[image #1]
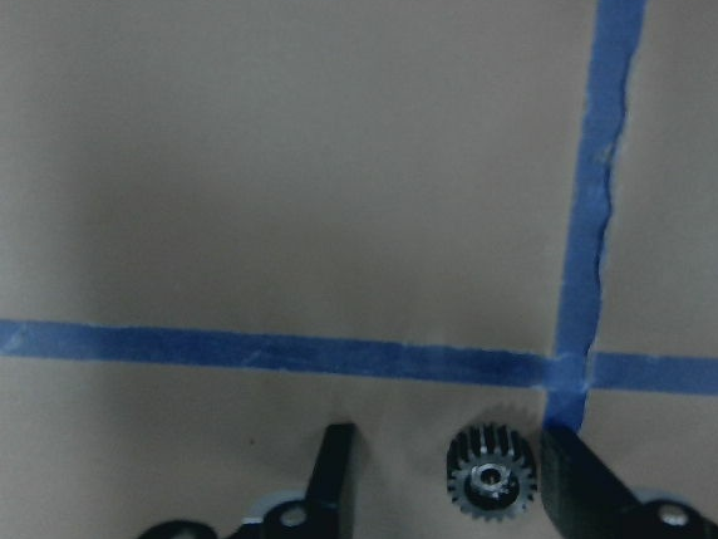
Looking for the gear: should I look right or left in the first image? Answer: Right.
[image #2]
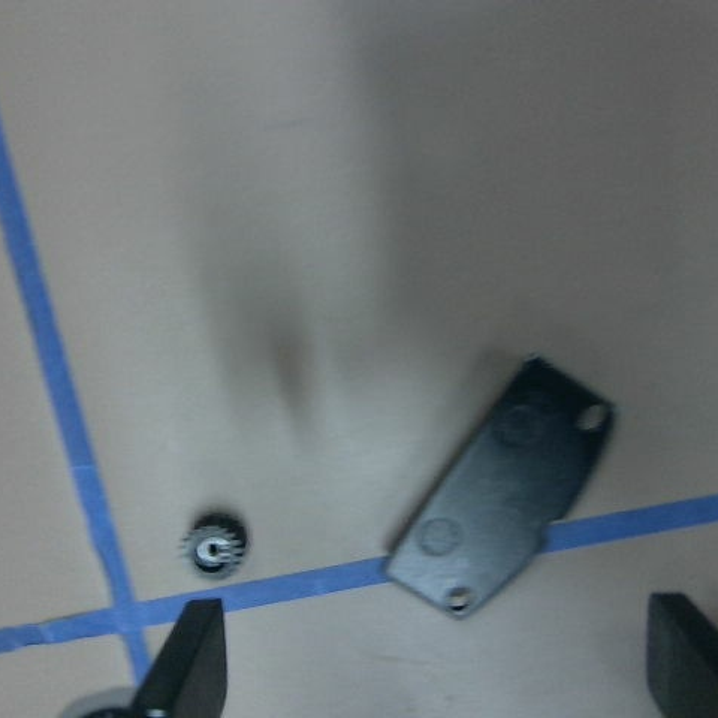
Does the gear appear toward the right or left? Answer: Left.
